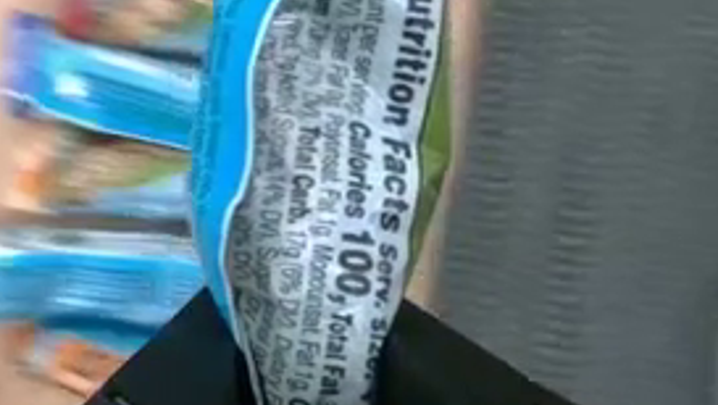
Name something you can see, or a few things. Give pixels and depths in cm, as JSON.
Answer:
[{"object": "blue-edged bar", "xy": [335, 56], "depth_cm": 8.7}]

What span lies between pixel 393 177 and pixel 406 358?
18 mm

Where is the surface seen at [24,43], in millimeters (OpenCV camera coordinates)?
(-116, -55, 281)

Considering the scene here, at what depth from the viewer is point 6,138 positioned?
30.1cm

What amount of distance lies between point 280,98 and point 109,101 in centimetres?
21.4

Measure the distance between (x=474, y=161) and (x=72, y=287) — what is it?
15.4cm

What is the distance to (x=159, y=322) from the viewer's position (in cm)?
29.8

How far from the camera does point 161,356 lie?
8.0 centimetres

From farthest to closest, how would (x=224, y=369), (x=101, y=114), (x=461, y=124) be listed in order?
(x=461, y=124), (x=101, y=114), (x=224, y=369)

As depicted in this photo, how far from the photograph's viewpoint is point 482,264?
0.329 meters

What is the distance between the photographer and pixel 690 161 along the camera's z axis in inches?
13.32

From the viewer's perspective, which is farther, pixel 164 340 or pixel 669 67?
pixel 669 67

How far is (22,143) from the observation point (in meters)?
0.298

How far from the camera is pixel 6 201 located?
0.292 metres

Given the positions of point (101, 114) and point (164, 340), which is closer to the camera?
point (164, 340)

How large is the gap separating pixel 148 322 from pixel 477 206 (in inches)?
5.04

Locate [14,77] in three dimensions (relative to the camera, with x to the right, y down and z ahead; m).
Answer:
(-0.122, -0.044, 0.287)

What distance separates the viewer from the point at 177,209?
28.8cm
